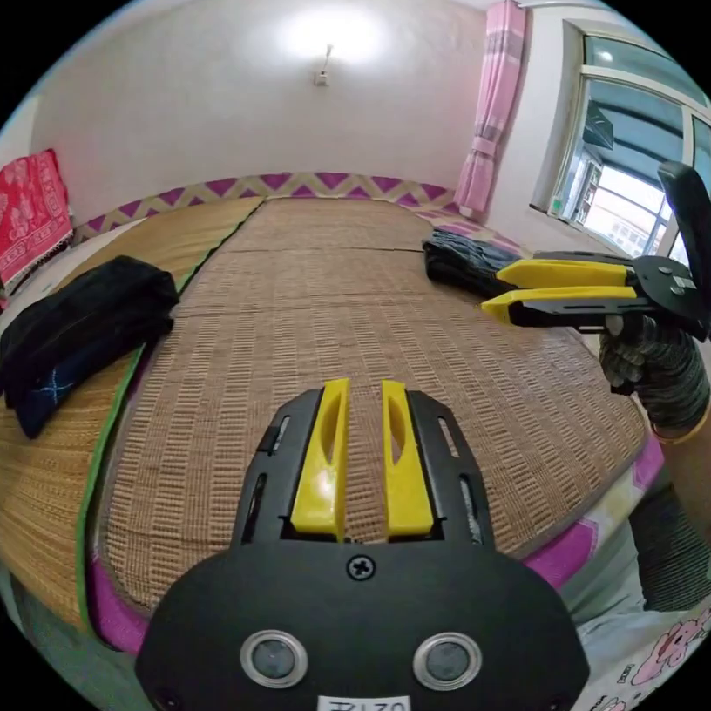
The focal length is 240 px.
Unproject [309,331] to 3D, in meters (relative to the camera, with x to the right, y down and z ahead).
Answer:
(-0.075, -0.040, 0.401)

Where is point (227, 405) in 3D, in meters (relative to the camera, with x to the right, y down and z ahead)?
(-0.163, 0.060, 0.285)

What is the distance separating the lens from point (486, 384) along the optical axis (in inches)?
13.49

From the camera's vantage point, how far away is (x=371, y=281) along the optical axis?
0.56 meters

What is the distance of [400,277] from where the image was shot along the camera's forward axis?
59.3 cm

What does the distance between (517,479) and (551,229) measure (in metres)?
1.57

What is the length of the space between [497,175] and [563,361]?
1.73 metres

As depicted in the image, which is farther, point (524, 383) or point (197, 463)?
point (524, 383)

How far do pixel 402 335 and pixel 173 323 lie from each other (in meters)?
0.42

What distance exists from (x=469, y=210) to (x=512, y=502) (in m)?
2.17

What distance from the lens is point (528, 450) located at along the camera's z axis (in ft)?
0.85

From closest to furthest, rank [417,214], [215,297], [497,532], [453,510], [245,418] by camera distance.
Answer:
[453,510]
[497,532]
[245,418]
[215,297]
[417,214]

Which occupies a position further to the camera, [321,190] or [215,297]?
[321,190]

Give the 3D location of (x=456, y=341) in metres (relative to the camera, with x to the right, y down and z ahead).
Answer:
(0.179, -0.028, 0.416)

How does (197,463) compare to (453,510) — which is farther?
(197,463)

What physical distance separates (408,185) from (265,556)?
2.23 metres

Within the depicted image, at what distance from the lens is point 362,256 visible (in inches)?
26.83

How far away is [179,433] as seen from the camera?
246 mm

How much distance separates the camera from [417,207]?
1.70 meters

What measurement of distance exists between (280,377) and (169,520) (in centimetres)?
22.0

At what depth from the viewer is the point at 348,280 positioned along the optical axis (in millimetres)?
554

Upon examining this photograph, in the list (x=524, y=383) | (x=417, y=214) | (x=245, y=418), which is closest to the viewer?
(x=245, y=418)

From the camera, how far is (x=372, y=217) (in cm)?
114.8
